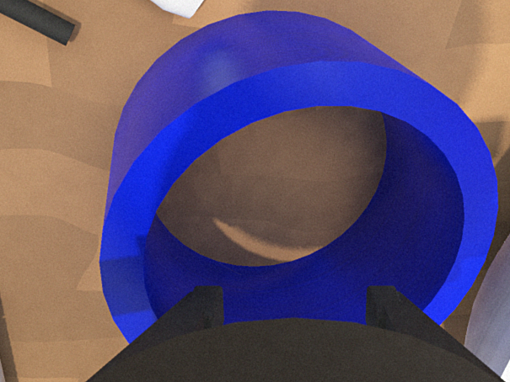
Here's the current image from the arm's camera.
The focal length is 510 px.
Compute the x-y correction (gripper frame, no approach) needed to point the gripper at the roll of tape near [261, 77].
Left: 0.6cm / up: 5.6cm.
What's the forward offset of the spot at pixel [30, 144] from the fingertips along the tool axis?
2.2cm.
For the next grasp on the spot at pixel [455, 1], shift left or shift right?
Right.
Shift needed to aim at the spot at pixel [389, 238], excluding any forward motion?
Right: 2.9cm / up: 0.4cm.
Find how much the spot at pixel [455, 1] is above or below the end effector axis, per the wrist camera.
Up: 7.3cm.
